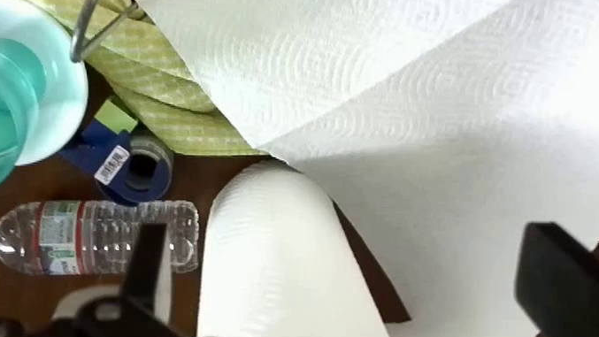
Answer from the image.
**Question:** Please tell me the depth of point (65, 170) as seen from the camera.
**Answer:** 0.564 m

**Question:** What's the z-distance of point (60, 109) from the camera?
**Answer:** 0.478 m

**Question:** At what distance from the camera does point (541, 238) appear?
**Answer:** 0.158 m

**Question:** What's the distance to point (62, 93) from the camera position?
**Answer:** 0.475 m

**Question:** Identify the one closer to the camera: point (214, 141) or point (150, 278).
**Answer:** point (150, 278)

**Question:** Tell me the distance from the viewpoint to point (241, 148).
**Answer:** 0.549 m

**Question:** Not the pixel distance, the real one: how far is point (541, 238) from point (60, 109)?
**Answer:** 0.403 m

